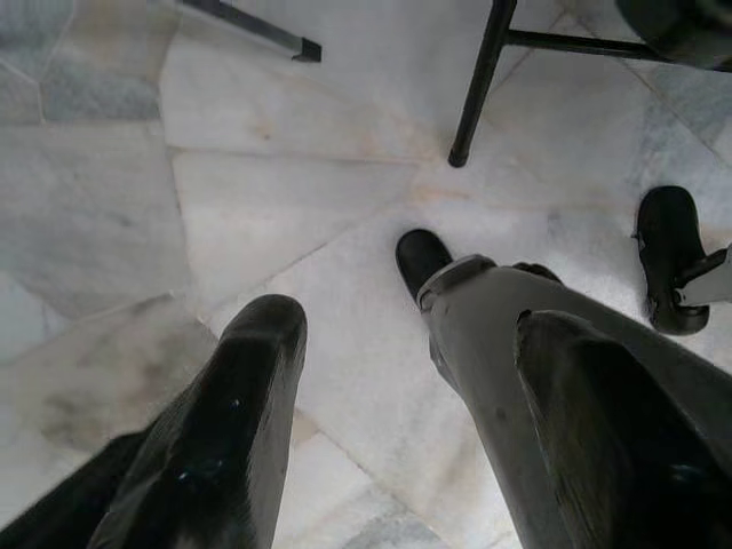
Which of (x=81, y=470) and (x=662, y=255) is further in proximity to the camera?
(x=662, y=255)

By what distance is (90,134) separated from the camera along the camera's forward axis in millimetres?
657

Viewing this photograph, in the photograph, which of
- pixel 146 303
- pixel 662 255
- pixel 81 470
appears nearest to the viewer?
pixel 81 470

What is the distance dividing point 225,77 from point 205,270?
0.268 meters

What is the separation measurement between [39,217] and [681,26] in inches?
30.69

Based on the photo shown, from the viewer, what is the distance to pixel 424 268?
0.597m

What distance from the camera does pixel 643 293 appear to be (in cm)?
64.5

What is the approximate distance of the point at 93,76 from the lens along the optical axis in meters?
0.648

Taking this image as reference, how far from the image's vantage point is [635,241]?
63.6 centimetres

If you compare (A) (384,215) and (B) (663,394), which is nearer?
(B) (663,394)

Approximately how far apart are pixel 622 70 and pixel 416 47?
10.63 inches

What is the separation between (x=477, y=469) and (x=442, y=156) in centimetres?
44.7

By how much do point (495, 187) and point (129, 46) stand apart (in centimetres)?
53.9

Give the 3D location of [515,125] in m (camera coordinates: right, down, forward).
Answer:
(0.190, -0.196, 0.620)

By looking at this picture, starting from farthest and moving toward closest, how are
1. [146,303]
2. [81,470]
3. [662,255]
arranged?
1. [146,303]
2. [662,255]
3. [81,470]

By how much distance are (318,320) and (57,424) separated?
0.443m

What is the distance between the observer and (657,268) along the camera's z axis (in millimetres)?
612

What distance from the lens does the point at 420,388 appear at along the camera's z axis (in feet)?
2.177

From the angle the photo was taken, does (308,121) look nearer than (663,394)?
No

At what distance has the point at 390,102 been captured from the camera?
0.625m

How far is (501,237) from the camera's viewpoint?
64.1 centimetres

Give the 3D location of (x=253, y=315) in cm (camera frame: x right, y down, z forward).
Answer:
(-2.2, 0.8, 8.7)

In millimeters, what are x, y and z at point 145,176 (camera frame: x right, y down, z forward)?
(-321, -136, 657)
